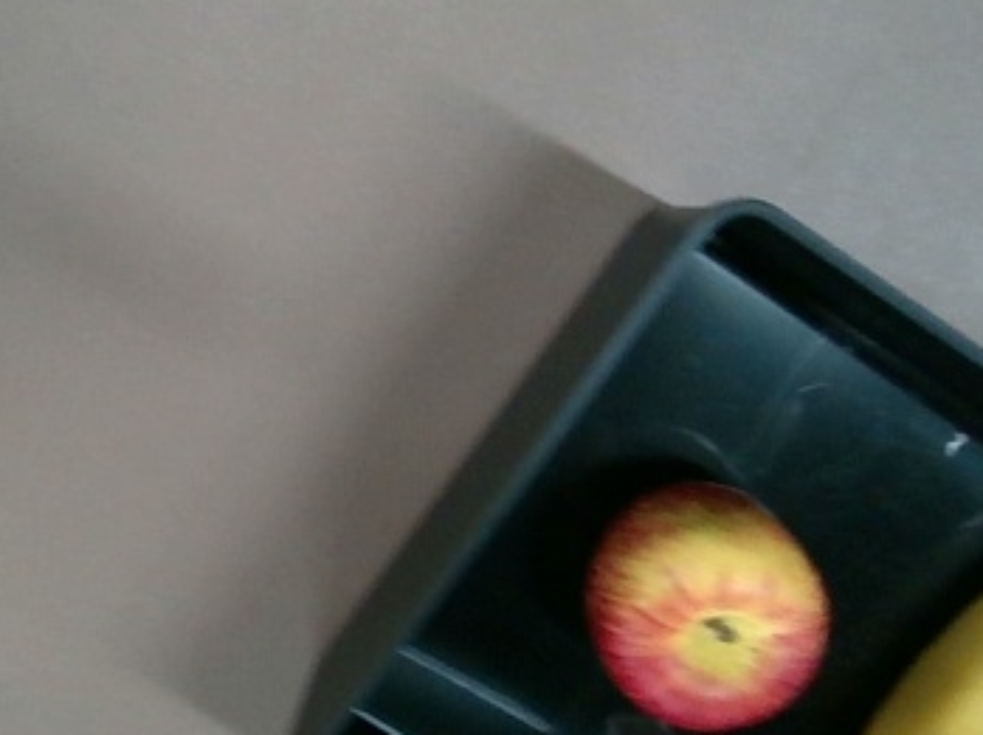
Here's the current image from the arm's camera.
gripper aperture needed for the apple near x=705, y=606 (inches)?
3.0in

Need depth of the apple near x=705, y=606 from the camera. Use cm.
32.6cm

